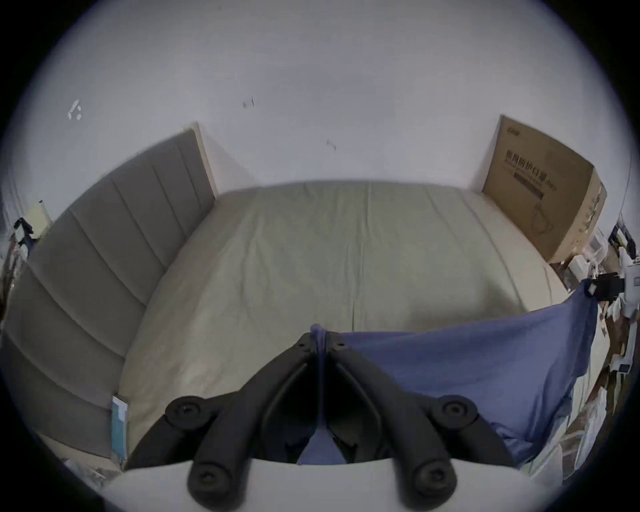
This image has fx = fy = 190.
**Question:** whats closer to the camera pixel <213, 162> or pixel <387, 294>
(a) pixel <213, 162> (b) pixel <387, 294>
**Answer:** (b) pixel <387, 294>

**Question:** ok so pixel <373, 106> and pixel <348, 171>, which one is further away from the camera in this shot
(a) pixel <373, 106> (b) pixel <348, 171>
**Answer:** (b) pixel <348, 171>

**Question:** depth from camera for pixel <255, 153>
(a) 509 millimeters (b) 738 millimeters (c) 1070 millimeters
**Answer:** (b) 738 millimeters

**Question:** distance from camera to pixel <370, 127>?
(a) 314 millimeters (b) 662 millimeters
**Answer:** (b) 662 millimeters

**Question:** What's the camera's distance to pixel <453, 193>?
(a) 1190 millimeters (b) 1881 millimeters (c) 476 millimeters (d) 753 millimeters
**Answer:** (d) 753 millimeters

